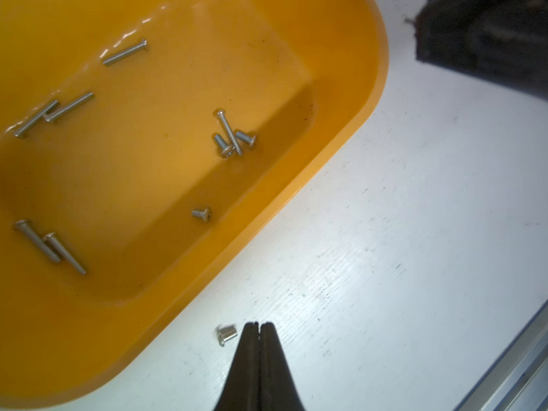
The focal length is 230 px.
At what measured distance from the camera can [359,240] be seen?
18.7cm

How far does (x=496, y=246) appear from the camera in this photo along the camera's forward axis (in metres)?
0.211

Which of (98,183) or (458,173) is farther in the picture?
(458,173)

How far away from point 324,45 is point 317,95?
0.101 ft

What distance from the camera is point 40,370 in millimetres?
97

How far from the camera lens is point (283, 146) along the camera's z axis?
0.176 meters

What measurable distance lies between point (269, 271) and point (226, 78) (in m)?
0.139

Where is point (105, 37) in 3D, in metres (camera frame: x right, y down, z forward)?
(-0.110, -0.102, 0.143)

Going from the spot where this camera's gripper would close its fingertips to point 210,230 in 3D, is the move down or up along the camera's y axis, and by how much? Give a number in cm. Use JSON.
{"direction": "up", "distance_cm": 3.3}

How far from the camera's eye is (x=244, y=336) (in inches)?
3.38

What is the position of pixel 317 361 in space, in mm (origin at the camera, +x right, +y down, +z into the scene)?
(32, 110, 177)

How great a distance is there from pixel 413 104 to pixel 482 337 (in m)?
0.194

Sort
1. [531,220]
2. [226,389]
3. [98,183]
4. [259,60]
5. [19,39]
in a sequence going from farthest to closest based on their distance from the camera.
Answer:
[531,220] > [259,60] > [98,183] > [19,39] > [226,389]

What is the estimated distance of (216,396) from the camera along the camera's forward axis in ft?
0.530

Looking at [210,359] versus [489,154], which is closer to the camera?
[210,359]

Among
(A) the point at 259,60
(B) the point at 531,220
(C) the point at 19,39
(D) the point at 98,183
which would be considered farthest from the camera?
(B) the point at 531,220

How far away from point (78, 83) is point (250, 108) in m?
0.114

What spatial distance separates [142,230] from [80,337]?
0.063 m

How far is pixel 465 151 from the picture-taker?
0.687ft

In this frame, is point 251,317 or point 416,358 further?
point 416,358

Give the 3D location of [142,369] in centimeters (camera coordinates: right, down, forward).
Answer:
(-8.9, 10.5, 15.3)

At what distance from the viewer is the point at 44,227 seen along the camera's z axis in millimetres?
142

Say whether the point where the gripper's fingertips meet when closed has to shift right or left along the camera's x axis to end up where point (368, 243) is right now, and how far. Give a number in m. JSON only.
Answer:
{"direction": "right", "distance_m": 0.079}

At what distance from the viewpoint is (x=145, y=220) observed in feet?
0.511

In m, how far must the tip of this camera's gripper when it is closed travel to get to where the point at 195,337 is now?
0.090

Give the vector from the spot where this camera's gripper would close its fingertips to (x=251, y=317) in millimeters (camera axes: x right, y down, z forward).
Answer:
(-12, 27, 72)

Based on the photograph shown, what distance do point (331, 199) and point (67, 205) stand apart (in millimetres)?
186
